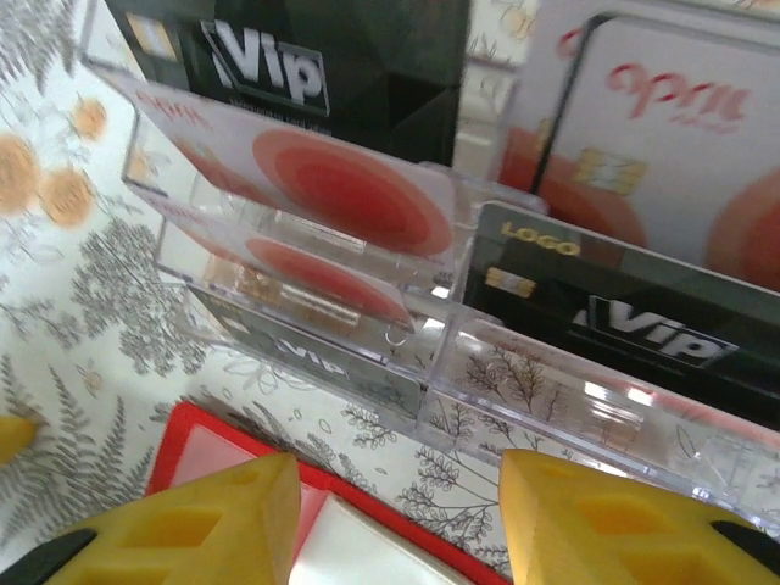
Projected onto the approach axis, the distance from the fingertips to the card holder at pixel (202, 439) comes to 9 cm.
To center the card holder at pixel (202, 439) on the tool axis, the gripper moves 8 cm to the left and 7 cm down.
